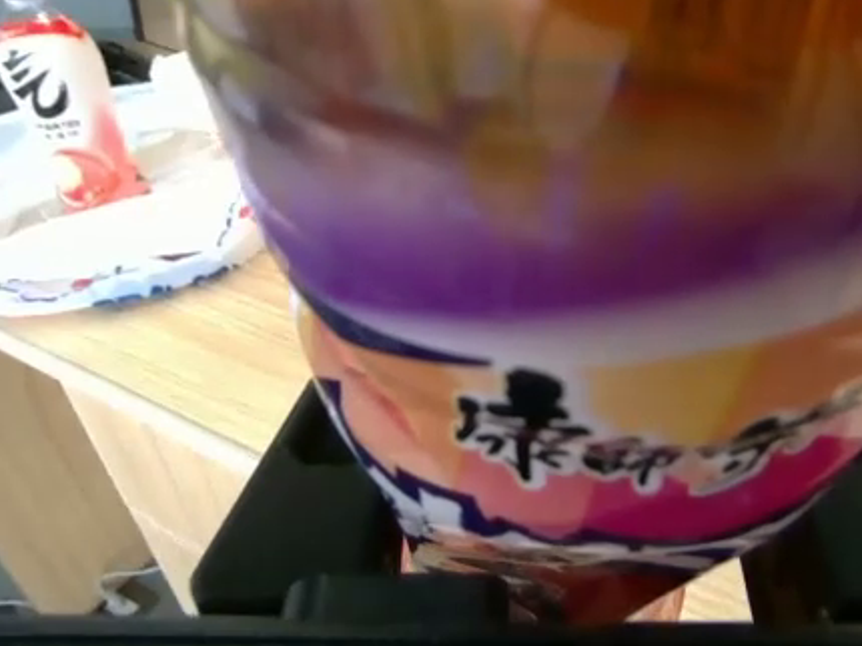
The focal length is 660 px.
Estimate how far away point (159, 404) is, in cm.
36.5
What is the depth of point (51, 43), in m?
0.46
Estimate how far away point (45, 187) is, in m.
0.58
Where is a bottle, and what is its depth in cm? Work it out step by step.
Location: (47, 59)
Edges: (16, 106), (102, 62)
Apparent size = √((102 - 16)² + (106 - 62)²) = 97 px
Actual size ≈ 6.5 cm
Depth = focal length × actual size / apparent size = 660 × 6.5 / 97 = 44.2 cm
